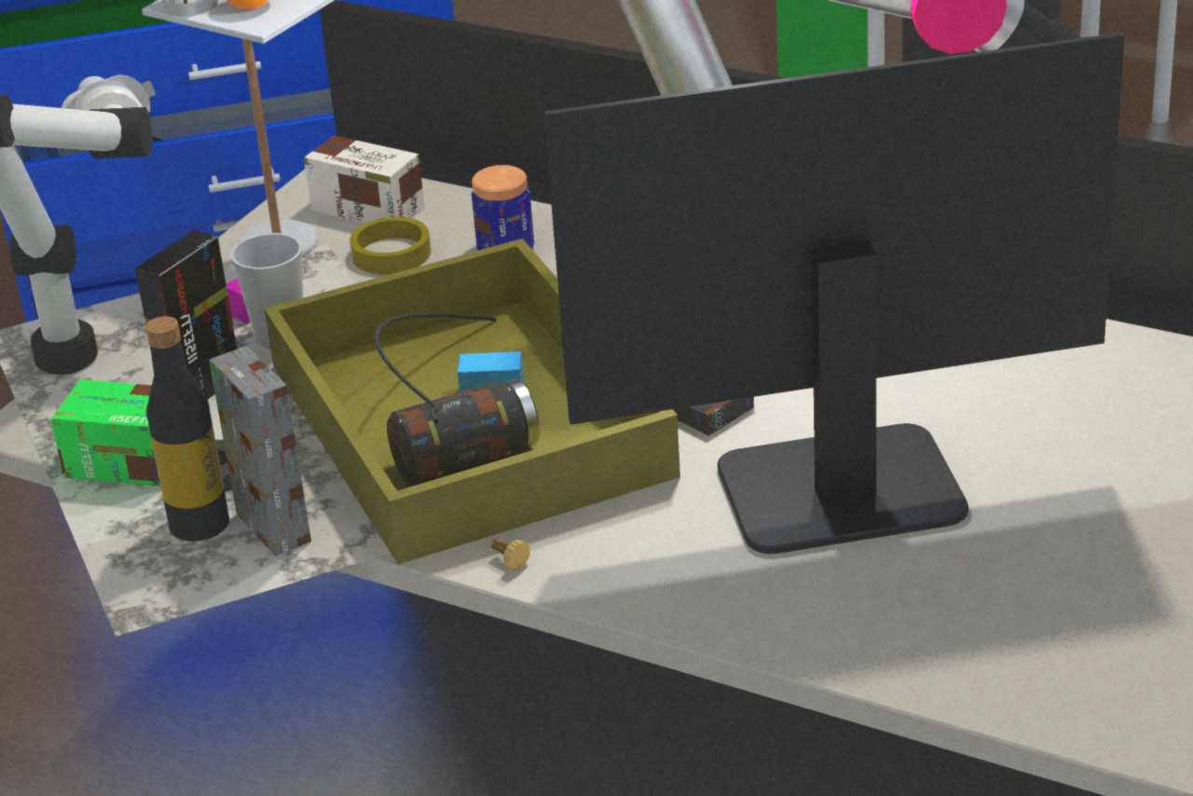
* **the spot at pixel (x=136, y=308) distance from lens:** 273 cm
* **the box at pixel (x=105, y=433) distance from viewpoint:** 241 cm
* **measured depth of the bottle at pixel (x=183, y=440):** 228 cm
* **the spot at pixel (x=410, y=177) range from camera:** 284 cm
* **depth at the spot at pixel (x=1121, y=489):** 232 cm
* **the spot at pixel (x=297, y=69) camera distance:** 347 cm
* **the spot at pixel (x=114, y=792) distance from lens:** 298 cm
